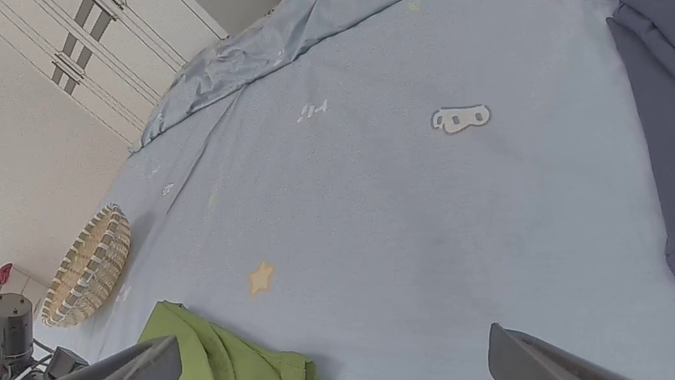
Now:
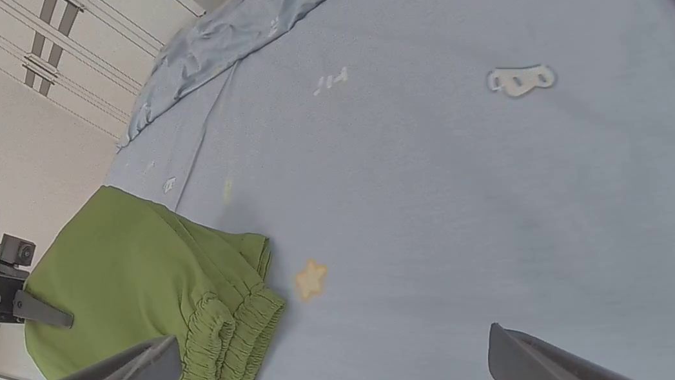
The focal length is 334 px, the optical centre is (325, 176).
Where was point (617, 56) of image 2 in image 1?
[549, 99]
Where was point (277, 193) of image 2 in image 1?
[250, 203]
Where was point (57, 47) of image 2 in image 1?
[86, 50]
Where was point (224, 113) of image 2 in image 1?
[224, 131]
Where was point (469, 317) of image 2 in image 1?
[374, 318]
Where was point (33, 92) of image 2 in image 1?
[59, 89]
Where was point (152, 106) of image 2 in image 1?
[166, 118]
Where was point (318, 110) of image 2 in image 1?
[298, 135]
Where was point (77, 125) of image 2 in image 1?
[96, 127]
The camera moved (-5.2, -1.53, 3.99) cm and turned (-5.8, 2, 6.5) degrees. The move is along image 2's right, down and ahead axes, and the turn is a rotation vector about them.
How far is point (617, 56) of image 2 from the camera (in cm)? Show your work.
In image 1: (549, 99)
Lens distortion: too large to triangulate
Depth ≈ 18.0 cm
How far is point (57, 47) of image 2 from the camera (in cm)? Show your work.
In image 1: (86, 50)
Lens distortion: too large to triangulate
Depth ≈ 144.7 cm
